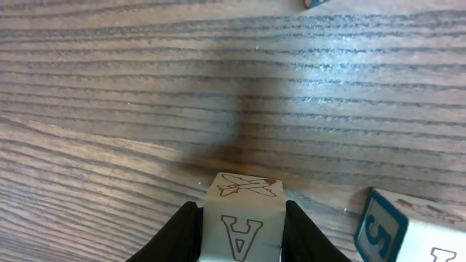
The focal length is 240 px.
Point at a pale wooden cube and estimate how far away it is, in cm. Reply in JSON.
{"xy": [245, 208], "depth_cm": 8.2}
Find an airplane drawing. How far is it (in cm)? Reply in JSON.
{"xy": [256, 185], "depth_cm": 10.2}
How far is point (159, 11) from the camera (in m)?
0.109
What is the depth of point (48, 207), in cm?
13.3
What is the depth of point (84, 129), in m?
0.123
